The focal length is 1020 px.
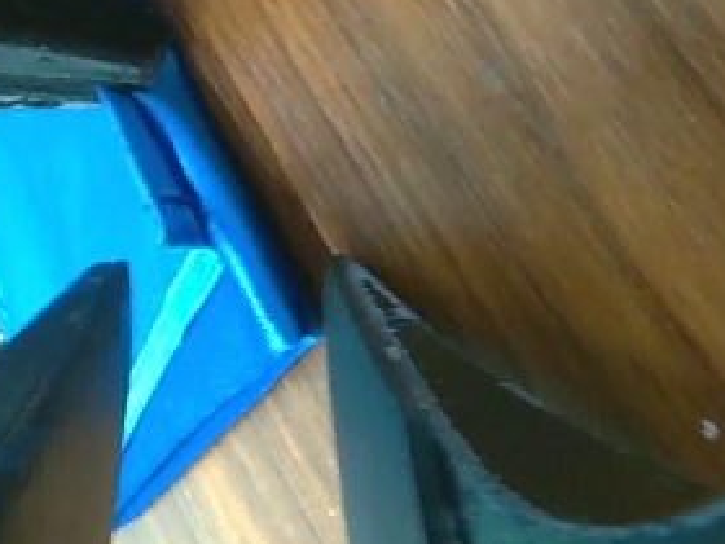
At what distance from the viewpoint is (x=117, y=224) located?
0.217 meters

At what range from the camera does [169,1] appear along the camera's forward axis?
163 mm

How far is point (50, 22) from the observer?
0.145 meters

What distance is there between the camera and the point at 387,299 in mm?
128

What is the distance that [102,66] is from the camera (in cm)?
15.1

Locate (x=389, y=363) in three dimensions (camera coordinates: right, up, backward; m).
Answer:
(0.002, -0.009, -0.104)

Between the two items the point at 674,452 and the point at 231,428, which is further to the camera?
the point at 231,428

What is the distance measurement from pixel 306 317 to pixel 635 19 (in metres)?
0.084

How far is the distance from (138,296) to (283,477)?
49mm

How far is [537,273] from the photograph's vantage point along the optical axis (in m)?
0.118

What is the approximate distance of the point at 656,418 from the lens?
11.3 centimetres

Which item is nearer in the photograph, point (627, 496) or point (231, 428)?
point (627, 496)

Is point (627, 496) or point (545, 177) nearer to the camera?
point (627, 496)

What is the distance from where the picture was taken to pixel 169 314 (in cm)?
20.5

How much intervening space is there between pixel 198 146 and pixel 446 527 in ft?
0.336

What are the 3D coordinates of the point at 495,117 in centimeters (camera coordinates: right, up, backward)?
(1.4, 1.7, -11.2)

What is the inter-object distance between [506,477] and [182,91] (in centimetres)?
10.7
